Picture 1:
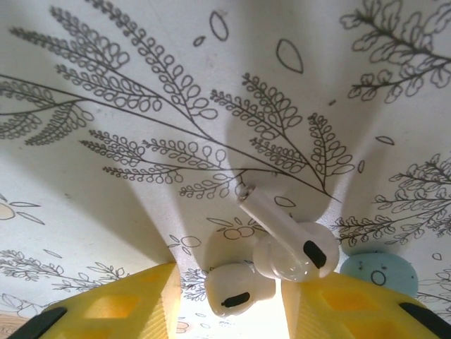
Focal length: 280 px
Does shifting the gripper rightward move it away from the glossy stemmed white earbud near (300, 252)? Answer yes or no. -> no
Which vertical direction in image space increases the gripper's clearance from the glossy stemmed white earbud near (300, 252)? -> down
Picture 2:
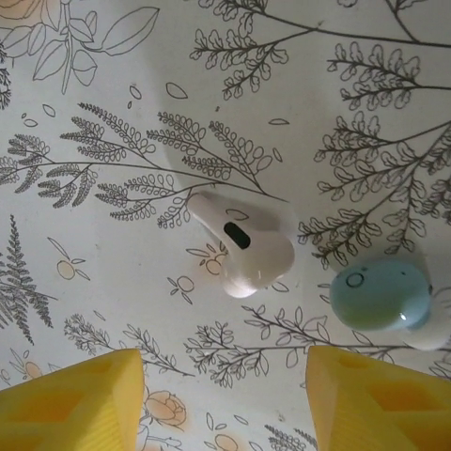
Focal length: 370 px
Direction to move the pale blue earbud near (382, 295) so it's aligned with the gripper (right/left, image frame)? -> left
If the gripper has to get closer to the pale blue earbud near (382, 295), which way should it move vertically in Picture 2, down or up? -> up
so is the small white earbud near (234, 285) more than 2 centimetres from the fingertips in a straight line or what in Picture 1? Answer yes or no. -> no
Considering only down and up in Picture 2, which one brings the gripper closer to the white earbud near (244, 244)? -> up
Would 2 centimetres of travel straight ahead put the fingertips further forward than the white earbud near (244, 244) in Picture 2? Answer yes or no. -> yes
